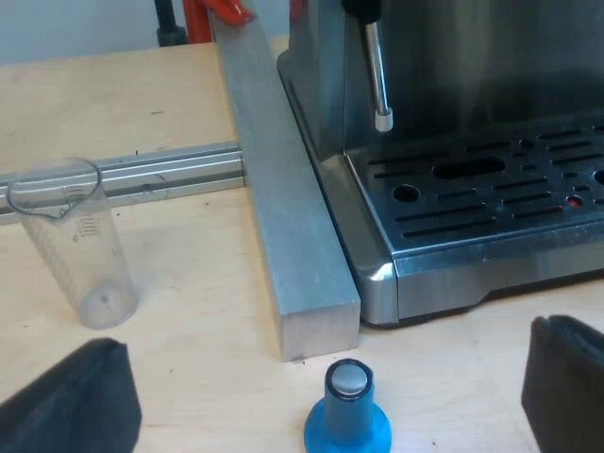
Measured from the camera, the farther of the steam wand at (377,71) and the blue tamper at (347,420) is the steam wand.
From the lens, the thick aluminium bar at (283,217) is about 0.40 meters away.
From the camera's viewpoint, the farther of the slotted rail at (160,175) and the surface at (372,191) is the slotted rail at (160,175).
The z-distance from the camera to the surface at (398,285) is 0.36 meters.
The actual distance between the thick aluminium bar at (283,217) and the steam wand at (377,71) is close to 0.12 meters.
